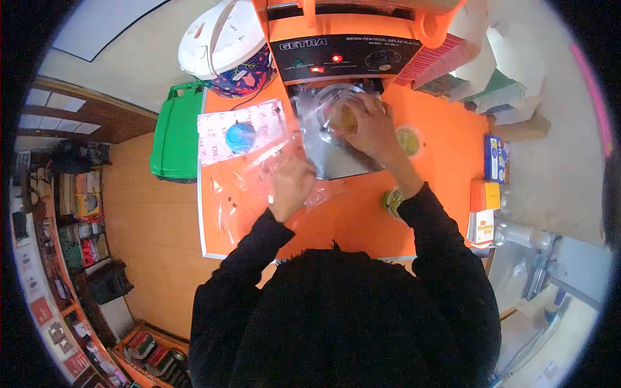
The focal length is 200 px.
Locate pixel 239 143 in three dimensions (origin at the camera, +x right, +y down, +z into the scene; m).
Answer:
(-0.216, -0.166, 0.532)

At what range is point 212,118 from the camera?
1.676ft

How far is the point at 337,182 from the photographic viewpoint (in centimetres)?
55.8

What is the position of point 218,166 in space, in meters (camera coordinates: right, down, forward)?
(-0.282, -0.101, 0.535)

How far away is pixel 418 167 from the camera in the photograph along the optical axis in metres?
0.580

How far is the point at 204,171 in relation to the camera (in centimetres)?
53.5

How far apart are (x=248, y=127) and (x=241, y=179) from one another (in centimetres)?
15.5

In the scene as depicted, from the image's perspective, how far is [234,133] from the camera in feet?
1.732

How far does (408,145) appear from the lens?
0.451 m

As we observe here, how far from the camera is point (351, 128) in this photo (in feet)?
1.079

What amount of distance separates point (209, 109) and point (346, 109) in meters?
0.457

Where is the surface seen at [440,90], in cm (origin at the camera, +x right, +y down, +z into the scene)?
(40.2, -35.2, 46.7)

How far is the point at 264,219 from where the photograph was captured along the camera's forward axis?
395 mm

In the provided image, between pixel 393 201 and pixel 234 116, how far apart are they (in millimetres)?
503

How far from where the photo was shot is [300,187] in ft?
1.160
